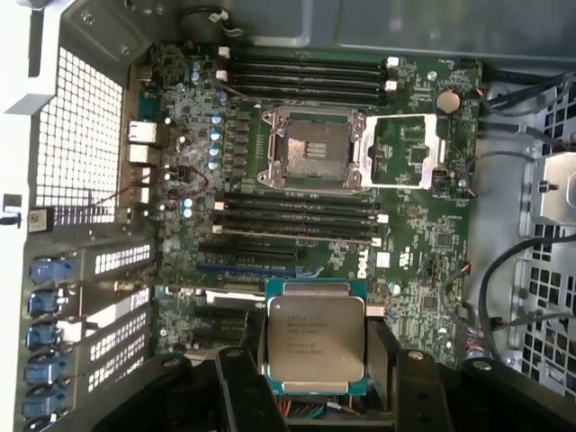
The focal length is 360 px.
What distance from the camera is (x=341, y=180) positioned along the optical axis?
0.322 m

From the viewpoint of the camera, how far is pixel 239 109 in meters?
0.326

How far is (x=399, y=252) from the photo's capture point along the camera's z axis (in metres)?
0.326

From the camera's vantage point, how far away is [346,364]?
0.518 feet

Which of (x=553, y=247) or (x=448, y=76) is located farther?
(x=448, y=76)

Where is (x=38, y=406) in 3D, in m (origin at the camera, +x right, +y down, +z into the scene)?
(-0.149, 0.111, 0.210)

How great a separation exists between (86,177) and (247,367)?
0.215 metres

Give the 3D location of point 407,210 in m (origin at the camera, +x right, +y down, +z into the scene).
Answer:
(0.108, -0.009, 0.324)

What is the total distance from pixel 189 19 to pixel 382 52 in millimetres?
168

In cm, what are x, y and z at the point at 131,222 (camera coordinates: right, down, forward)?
(-13.8, 0.2, 31.2)

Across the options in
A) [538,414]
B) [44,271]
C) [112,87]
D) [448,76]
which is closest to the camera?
[538,414]

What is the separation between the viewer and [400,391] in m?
0.089

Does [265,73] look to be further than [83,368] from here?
Yes

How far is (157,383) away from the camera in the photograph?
93mm

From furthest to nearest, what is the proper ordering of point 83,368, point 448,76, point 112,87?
point 448,76
point 112,87
point 83,368

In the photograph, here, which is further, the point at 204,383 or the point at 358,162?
the point at 358,162

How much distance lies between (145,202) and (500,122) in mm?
339

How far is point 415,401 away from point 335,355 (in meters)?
0.077

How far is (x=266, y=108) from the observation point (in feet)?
1.068

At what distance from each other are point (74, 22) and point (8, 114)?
7.1 centimetres

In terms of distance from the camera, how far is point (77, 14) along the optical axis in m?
0.205

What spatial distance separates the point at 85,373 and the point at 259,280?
151 millimetres

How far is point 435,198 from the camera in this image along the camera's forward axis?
323 mm
